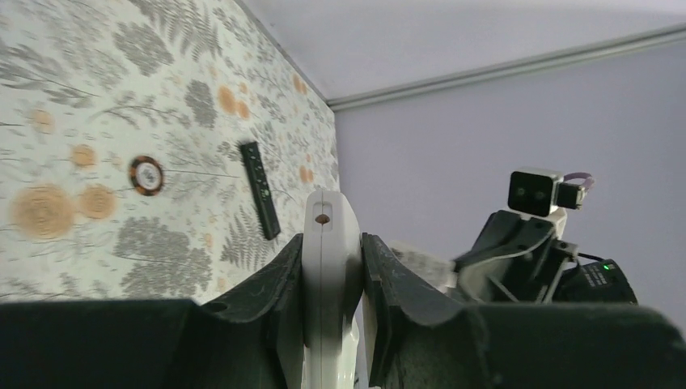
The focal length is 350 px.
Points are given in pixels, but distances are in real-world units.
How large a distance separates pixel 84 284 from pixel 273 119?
0.42 m

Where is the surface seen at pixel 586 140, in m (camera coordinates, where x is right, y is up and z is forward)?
(0.572, 0.136, 0.812)

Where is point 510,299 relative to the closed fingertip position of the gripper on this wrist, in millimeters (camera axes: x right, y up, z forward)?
(135, -62, 128)

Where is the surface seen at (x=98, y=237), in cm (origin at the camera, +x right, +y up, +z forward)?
(-20.4, -3.2, 28.6)

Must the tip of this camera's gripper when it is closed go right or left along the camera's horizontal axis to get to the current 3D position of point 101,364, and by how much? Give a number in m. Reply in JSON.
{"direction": "left", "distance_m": 0.019}

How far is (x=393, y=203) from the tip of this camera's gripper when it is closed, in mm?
797

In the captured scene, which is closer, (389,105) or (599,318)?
(599,318)

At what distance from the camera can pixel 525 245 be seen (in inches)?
11.18

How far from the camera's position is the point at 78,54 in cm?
29.0

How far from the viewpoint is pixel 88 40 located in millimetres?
300

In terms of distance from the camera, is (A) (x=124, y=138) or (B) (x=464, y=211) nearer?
(A) (x=124, y=138)

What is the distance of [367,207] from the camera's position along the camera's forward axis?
37.61 inches

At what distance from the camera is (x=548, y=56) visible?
0.84 meters

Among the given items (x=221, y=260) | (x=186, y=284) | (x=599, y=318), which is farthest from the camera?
(x=221, y=260)

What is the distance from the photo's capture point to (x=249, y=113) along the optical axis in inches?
21.54

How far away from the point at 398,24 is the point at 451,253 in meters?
0.54

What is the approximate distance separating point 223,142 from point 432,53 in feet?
1.84

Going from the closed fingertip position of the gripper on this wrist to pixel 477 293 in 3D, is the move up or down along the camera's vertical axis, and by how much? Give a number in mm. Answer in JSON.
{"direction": "down", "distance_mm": 53}

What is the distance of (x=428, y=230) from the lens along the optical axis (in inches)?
35.33

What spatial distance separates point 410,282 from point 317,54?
773 mm

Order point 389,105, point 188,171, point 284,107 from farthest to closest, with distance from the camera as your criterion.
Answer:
1. point 389,105
2. point 284,107
3. point 188,171

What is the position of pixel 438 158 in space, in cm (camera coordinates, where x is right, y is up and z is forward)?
(24.6, 10.4, 91.5)

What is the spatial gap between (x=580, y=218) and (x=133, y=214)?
87.9cm

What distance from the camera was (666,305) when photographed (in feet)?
2.37

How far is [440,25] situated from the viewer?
710mm

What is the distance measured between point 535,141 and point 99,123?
0.88 m

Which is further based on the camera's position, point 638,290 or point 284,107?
point 638,290
